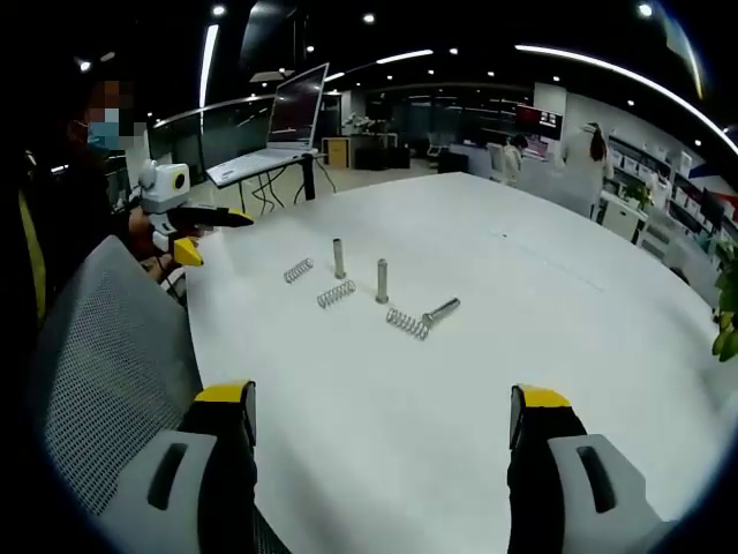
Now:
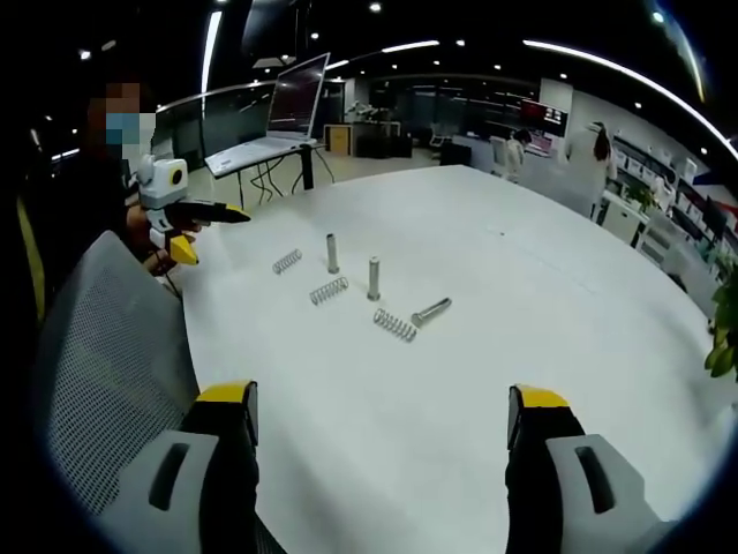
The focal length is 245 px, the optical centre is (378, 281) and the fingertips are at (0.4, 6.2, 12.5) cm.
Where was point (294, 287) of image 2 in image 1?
[300, 293]
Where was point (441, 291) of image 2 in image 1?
[447, 292]
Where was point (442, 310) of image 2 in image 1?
[451, 310]
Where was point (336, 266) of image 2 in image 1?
[342, 271]
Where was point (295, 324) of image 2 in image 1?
[302, 328]
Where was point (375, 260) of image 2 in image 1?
[383, 262]
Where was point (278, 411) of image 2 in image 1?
[279, 414]
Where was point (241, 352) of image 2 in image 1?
[245, 358]
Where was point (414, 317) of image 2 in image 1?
[424, 317]
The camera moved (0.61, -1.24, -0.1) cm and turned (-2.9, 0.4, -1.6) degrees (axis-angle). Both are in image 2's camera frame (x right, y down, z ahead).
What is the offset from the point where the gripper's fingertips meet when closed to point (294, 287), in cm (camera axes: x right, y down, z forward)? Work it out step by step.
Match in image 1: (300, 293)
Lens distortion: small
Without the rotation = (300, 293) rotated by (2.9, -0.4, 1.6) degrees = (298, 278)
Parallax in y = 278 − 287 = -9 px, too small to triangulate
Depth ≈ 32.7 cm
Right of the camera ≈ -11.7 cm
Down from the camera ≈ 0.8 cm
From the fingertips = (right, down, depth) − fingertips = (-11.7, 0.8, 32.7) − (0.4, 6.2, 12.5) = (-12.1, -5.4, 20.2) cm
Would the fingertips close on that exact spot? no
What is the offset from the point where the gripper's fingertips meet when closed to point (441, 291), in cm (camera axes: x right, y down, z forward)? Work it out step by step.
Match in image 1: (447, 292)
Lens distortion: too large to triangulate
Depth ≈ 33.0 cm
Right of the camera ≈ 8.7 cm
Down from the camera ≈ 1.3 cm
From the fingertips = (right, down, depth) − fingertips = (8.7, 1.3, 33.0) − (0.4, 6.2, 12.5) = (8.3, -4.9, 20.5) cm
Would the fingertips close on that exact spot? no
